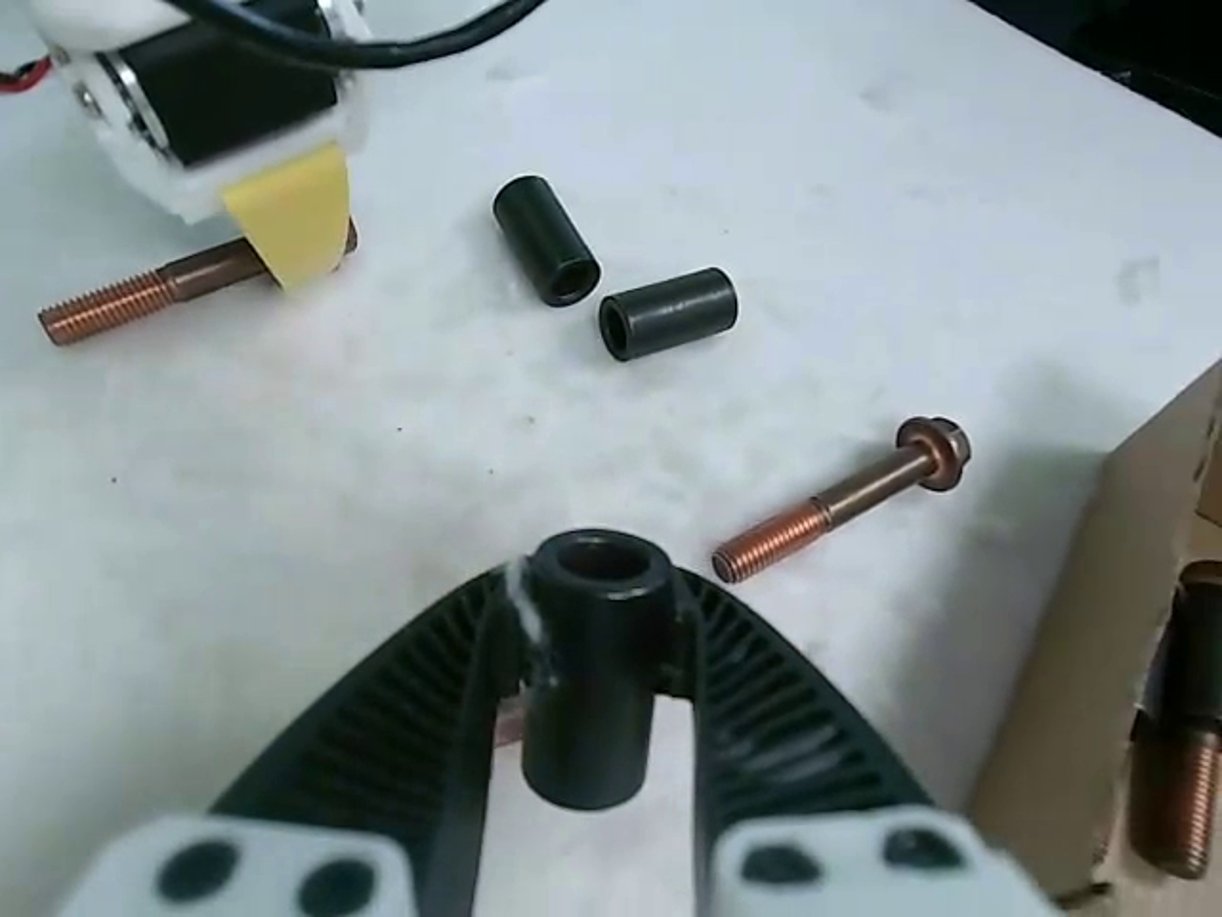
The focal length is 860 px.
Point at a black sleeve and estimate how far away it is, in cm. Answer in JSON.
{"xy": [594, 677], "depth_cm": 12.0}
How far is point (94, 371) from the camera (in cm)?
19.7
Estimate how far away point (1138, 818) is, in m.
0.185
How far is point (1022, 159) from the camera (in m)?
0.327
